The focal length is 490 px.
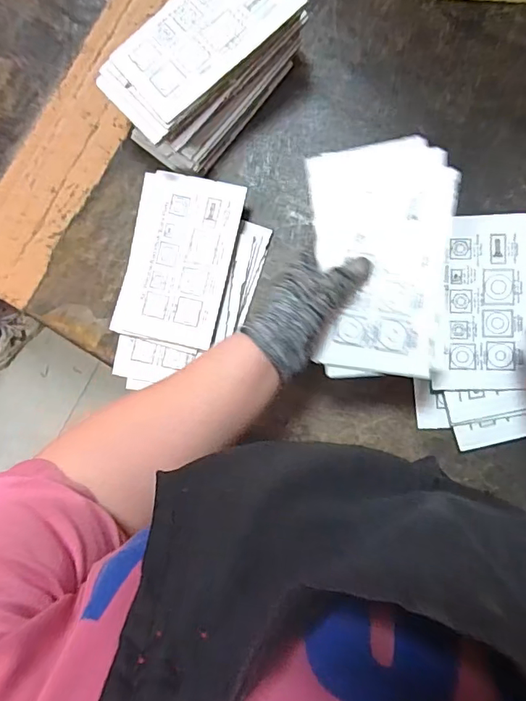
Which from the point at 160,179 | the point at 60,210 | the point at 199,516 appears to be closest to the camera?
the point at 199,516

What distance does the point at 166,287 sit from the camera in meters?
0.490

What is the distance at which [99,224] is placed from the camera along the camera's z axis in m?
0.539

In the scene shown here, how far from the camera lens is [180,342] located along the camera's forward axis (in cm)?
48.5

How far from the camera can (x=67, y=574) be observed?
0.732 ft

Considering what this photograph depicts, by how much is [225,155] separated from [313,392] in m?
0.266

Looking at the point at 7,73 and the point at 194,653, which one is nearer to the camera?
the point at 194,653

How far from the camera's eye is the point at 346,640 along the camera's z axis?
0.171 metres

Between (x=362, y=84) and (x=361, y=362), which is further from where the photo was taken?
(x=362, y=84)

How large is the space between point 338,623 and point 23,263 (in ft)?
1.708

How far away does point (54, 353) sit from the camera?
141.3cm

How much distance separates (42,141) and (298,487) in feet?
1.686

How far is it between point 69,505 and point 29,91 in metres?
0.516

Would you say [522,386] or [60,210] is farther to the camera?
[60,210]

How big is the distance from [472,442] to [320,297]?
217 millimetres

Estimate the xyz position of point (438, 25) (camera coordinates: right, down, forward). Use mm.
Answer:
(181, -335, 488)

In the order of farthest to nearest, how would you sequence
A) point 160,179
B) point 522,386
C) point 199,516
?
point 160,179
point 522,386
point 199,516

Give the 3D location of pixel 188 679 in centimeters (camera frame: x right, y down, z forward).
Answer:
(-2.2, 9.7, 14.7)

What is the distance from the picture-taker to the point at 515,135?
1.519ft

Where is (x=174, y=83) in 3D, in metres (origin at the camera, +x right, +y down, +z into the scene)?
(-0.080, -0.240, 0.435)

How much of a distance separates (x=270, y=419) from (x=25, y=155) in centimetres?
41.0

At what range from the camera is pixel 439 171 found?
0.376 meters

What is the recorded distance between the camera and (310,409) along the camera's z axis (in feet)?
1.594
